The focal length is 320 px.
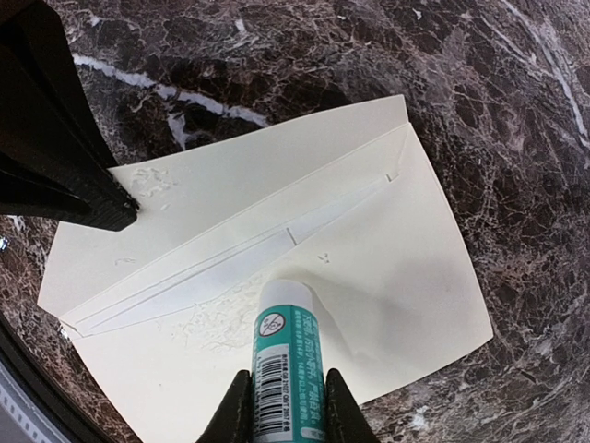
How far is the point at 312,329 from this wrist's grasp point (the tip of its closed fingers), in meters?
0.02

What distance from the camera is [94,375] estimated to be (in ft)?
0.52

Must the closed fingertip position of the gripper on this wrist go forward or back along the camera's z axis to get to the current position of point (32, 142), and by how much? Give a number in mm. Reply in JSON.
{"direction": "back", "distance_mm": 35}

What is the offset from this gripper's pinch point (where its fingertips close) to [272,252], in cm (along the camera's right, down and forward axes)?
(-0.6, -3.9, 3.8)

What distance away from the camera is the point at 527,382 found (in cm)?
12.5

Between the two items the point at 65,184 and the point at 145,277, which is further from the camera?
the point at 145,277

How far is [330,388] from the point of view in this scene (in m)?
0.08

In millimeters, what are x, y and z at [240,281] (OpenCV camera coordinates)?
(-20, 26, 135)

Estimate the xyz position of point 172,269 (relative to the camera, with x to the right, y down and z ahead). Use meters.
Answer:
(-0.051, 0.021, 0.135)

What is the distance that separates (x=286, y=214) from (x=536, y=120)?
0.13 m

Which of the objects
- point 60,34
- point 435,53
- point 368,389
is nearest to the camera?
point 60,34

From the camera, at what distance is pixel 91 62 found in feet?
0.45

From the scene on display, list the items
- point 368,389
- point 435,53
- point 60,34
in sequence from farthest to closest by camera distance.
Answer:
point 368,389, point 435,53, point 60,34

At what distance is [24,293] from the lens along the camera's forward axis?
16.2 centimetres

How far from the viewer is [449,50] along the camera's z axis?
114mm

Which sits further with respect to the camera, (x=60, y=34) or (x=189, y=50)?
(x=189, y=50)

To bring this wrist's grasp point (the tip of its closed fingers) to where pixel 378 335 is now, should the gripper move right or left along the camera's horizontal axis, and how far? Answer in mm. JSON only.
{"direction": "right", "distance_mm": 41}

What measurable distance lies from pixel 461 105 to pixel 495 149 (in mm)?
25

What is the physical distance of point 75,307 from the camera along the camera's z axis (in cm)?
14.7

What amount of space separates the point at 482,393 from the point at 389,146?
0.14 metres

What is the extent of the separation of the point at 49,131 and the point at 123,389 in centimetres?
15.9

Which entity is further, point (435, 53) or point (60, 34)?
point (435, 53)

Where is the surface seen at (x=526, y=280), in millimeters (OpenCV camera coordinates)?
(116, 28, 120)

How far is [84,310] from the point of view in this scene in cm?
14.8

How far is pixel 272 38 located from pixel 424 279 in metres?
0.12

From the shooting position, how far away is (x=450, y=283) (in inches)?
4.94

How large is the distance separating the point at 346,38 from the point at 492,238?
11.0 cm
